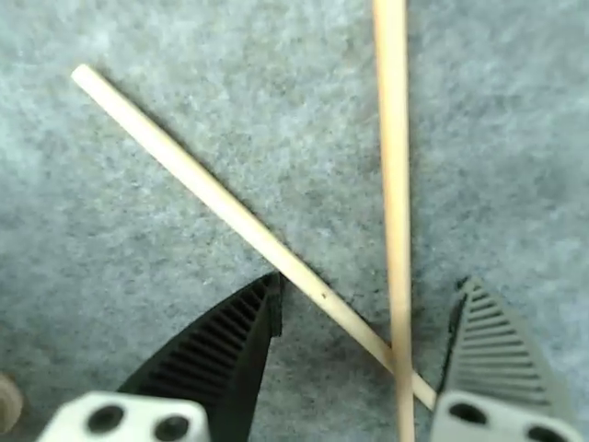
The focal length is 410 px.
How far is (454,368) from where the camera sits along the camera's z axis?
3.38 inches

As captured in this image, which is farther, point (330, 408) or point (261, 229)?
point (330, 408)

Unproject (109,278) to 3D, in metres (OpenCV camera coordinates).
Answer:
(-0.055, 0.017, 0.124)

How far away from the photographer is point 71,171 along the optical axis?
10.4cm

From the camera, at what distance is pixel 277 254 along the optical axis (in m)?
0.11

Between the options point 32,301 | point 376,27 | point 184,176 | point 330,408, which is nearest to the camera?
point 376,27

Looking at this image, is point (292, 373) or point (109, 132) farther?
point (292, 373)

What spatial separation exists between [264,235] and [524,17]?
73 millimetres

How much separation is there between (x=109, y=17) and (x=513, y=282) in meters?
0.12

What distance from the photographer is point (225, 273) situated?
0.12 metres

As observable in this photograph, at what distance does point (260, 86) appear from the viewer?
0.293 feet

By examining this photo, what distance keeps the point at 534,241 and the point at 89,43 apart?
0.11m

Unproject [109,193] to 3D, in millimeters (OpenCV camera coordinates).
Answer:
(-48, -7, 107)

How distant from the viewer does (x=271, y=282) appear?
0.12 meters

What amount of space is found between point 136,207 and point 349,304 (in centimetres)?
6.6

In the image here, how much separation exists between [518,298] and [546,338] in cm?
2.0

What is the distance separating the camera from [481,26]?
8.0cm

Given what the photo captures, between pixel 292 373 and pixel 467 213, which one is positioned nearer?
pixel 467 213

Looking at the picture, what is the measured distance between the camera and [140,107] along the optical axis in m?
0.09

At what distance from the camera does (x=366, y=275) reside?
118 mm

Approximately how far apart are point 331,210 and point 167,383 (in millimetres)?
55

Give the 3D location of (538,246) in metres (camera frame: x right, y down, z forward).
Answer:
(0.064, 0.007, 0.109)

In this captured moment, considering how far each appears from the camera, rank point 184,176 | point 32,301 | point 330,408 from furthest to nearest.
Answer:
point 330,408, point 32,301, point 184,176
